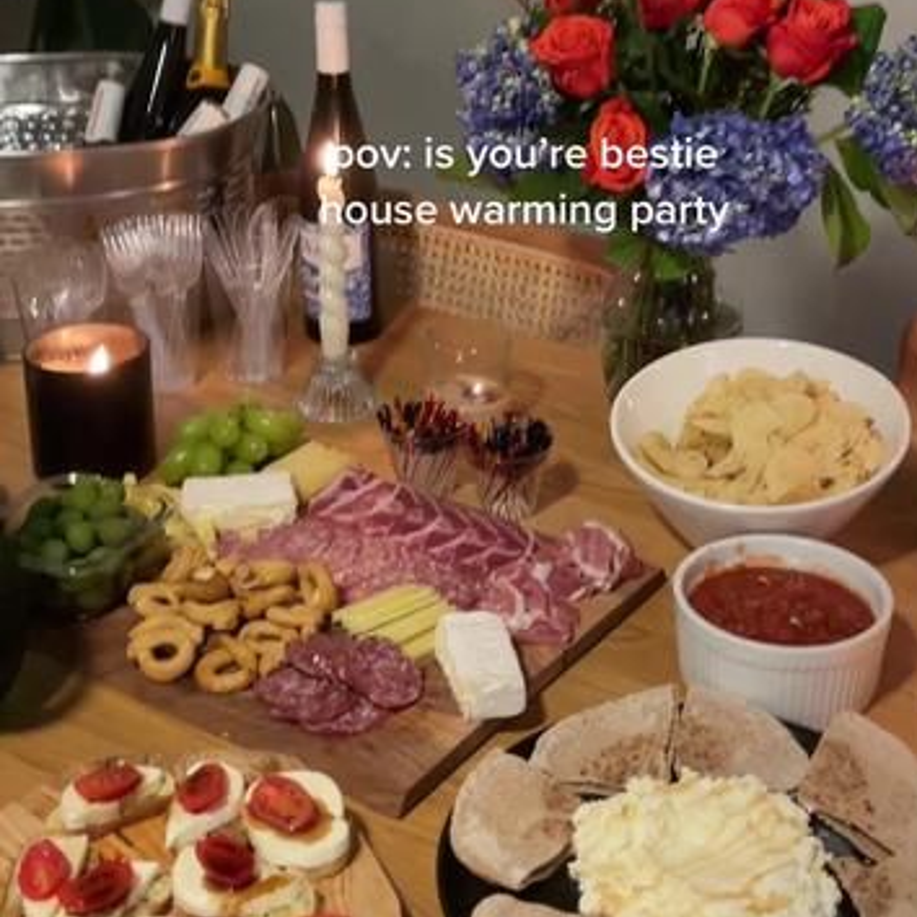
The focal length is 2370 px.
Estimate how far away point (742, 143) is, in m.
1.58
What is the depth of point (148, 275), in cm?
192.8
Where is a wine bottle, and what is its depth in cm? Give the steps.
Position in the image: (353, 177)
Edges: (330, 1), (350, 340)
Span in pixels = sqrt((350 - 330)^2 + (340 - 1)^2) = 340 px
Physical span: about 29.4 cm
Distance from the camera = focal length * physical span / span in pixels = 2370 * 29.4 / 340 = 204.9 cm
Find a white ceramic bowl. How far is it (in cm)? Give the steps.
Position in the image: (778, 358)
Edges: (610, 431), (910, 433)
Span in pixels = sqrt((910 - 610)^2 + (433 - 431)^2) = 300 px
Physical span: about 21.6 cm
Distance from the camera = focal length * physical span / span in pixels = 2370 * 21.6 / 300 = 170.6 cm
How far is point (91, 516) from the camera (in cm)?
162.4
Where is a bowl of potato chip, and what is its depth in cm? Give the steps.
Position in the image: (760, 436)
Edges: (612, 436), (910, 436)
Span in pixels = 910 - 612 = 298 px
Physical span: about 20.8 cm
Distance from the camera = focal length * physical span / span in pixels = 2370 * 20.8 / 298 = 165.4 cm
